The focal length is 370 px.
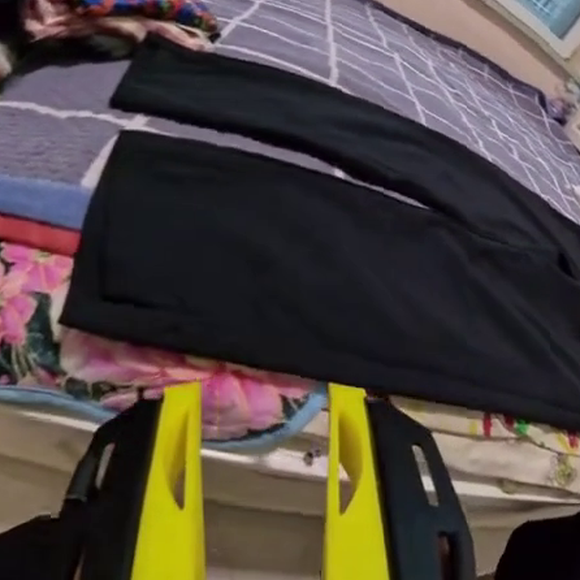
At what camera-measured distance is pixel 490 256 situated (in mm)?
452

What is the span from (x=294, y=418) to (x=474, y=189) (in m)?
0.551

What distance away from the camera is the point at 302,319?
27.4 cm

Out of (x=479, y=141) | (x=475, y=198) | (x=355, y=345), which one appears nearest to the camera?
(x=355, y=345)

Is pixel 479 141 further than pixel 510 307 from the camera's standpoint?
Yes

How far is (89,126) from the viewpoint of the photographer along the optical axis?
31.3cm

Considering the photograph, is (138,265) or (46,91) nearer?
(138,265)

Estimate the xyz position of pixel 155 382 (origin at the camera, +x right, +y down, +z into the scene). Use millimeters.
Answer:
(-89, 59, 226)

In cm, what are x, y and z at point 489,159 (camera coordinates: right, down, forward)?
(48.3, -34.3, 82.7)

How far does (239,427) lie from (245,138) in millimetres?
303

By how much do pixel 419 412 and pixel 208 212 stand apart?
0.239 meters

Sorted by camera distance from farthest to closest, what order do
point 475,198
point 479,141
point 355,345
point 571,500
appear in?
point 479,141 → point 475,198 → point 571,500 → point 355,345

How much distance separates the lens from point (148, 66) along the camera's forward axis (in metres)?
0.425

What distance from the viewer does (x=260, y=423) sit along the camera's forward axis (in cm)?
24.4

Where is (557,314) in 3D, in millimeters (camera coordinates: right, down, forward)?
(395, 11, 468)

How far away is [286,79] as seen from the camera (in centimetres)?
52.9

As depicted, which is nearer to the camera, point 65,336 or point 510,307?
point 65,336

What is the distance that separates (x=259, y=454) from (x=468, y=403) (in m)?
0.197

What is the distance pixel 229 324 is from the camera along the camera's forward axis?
0.815 ft

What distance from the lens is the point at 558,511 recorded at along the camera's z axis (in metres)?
0.455

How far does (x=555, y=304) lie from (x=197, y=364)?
52.2 cm

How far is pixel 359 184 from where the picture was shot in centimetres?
43.0

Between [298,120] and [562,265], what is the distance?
1.632 feet
